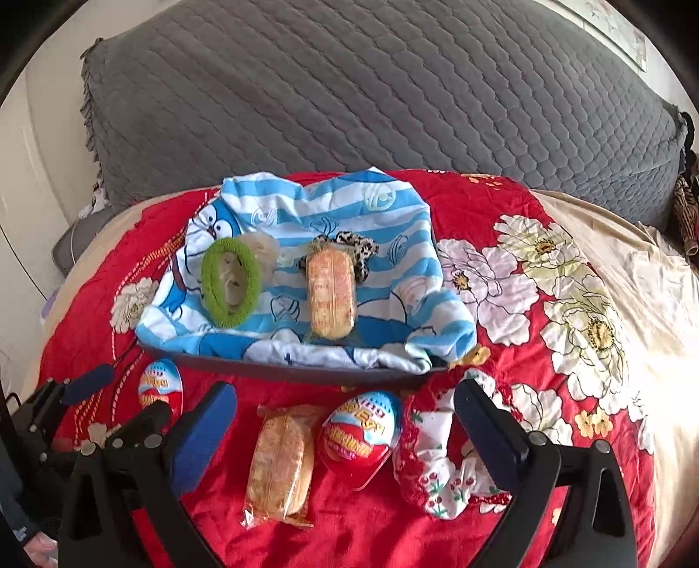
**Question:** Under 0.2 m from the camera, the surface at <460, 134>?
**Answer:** No.

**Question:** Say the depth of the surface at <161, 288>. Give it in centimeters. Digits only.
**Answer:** 25

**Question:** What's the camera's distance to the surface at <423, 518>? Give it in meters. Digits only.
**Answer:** 0.14

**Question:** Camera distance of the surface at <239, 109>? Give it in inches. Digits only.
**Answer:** 17

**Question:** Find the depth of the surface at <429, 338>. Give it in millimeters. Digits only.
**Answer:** 172

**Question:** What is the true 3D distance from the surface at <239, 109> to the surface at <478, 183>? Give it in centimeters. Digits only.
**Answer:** 51

